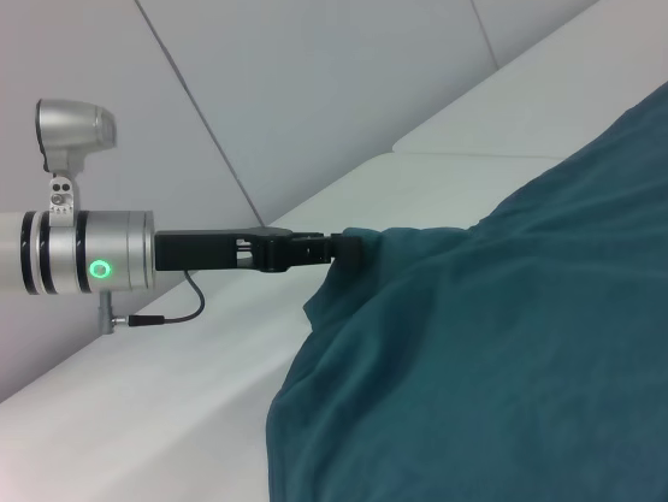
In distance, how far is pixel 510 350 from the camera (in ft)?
1.38

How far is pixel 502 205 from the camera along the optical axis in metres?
0.57

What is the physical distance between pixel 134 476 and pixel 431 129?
53.9 cm

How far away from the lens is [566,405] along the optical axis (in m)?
0.36

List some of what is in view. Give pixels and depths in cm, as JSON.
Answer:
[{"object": "sleeve fabric", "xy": [411, 251], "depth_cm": 57.5}]

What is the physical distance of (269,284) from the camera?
0.70 m

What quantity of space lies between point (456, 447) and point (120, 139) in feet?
1.86

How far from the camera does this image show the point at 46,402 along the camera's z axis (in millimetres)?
708

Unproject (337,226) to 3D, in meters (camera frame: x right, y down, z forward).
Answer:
(0.004, -0.025, 0.743)

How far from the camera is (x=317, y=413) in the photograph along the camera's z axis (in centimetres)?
45.7

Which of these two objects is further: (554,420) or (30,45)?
(30,45)

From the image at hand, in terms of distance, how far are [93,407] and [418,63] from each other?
58.0cm

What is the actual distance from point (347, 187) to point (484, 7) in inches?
13.08

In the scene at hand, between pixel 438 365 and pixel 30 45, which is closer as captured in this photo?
pixel 438 365

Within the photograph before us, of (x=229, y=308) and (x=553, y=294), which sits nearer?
(x=553, y=294)

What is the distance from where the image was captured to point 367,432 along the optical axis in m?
0.42

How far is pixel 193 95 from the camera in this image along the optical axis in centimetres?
83.0

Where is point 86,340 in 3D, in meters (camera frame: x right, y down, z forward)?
(-0.279, 0.100, 0.823)
